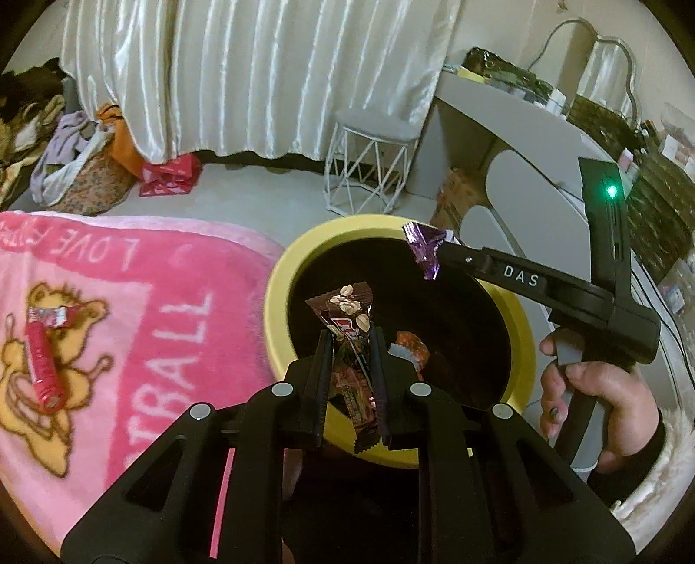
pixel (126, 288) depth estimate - 8 in.
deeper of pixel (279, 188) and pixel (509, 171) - Pixel (279, 188).
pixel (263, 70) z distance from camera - 35 in.
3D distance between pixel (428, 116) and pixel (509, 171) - 29 in.
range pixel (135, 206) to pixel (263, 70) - 35 in.
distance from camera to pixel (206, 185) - 46 in.
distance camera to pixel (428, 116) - 43 in.
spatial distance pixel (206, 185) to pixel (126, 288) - 47 in.
